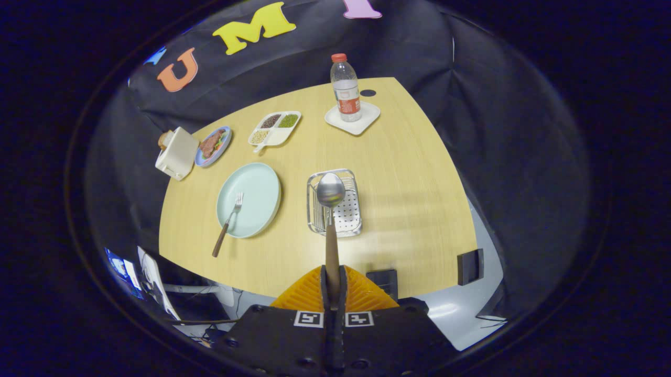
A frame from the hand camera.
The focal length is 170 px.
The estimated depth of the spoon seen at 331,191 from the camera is 22.4 cm.
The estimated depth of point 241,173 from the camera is 40.7 cm.
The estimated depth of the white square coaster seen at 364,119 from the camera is 42.2 cm.
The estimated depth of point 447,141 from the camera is 84.5 cm.
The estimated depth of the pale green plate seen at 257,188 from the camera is 39.1 cm.
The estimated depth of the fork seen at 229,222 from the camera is 33.9 cm.
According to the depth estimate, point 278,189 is 35.2 cm from the camera.
